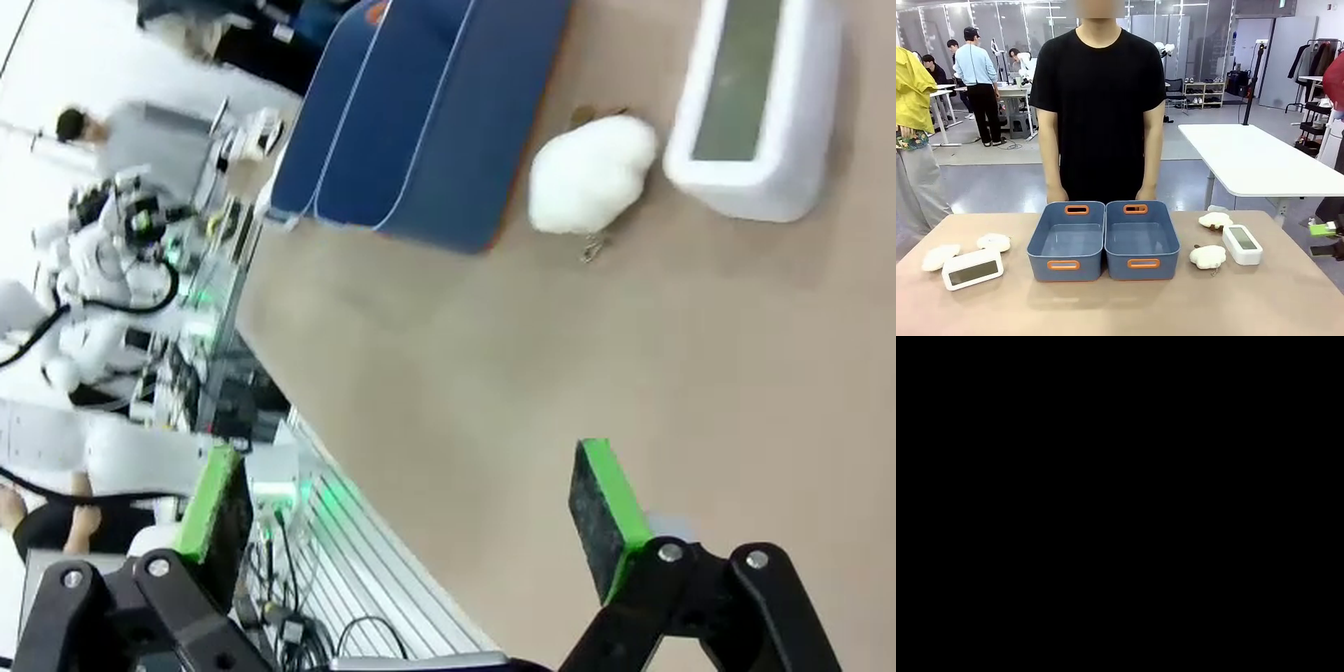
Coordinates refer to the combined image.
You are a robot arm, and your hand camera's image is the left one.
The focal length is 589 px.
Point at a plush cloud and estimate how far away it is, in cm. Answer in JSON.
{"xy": [593, 174], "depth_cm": 34.0}
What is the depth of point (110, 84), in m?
2.938
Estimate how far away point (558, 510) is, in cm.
34.5
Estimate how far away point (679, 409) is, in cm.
29.5
